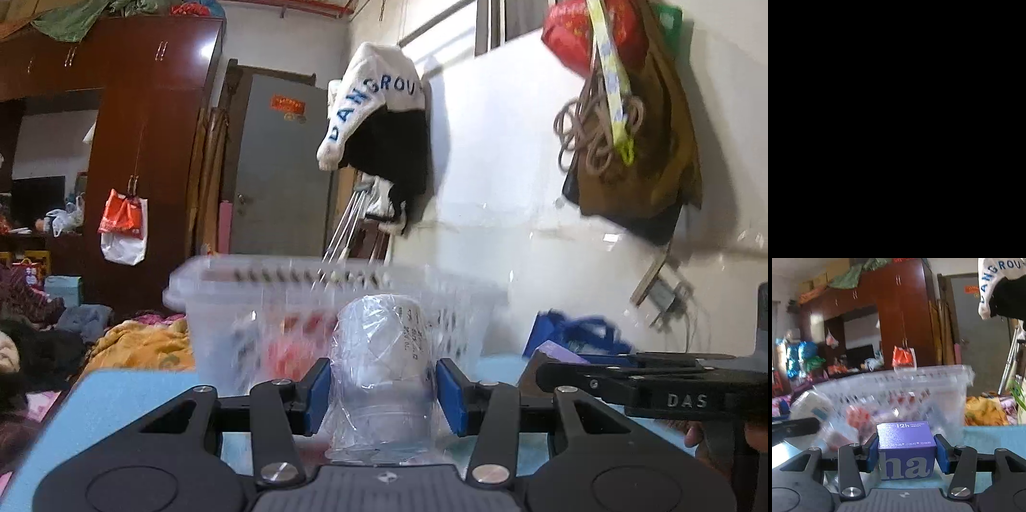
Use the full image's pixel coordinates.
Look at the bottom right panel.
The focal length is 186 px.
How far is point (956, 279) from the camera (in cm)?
236.3
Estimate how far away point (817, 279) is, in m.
2.871
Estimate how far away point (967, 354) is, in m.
2.566
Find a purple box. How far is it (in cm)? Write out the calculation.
Location: (906, 450)
Edges: (878, 452), (935, 449)
Apparent size = √((935 - 878)² + (452 - 449)²) = 57 px
Real size ≈ 3.8 cm
Depth = focal length · real size / apparent size = 186 · 3.8 / 57 = 12.4 cm
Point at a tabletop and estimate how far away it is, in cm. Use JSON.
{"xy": [1021, 451], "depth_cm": 24.2}
